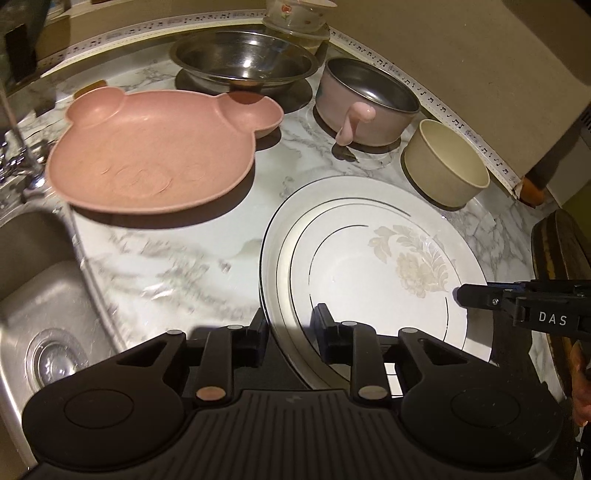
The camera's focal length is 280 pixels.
the spot at pixel (252, 308) distance from lens - 19 cm
closer: the spot at pixel (311, 103) or the spot at pixel (175, 334) - the spot at pixel (175, 334)
depth at the spot at pixel (394, 38) - 31 cm
distance from the spot at pixel (329, 291) to the spot at pixel (175, 334) - 11 cm
the spot at pixel (329, 291) camera depth - 17 cm
camera depth of the spot at pixel (119, 218) - 19 cm
the spot at pixel (275, 108) depth value - 25 cm
spatial distance the spot at pixel (311, 103) to the spot at pixel (252, 308) - 27 cm
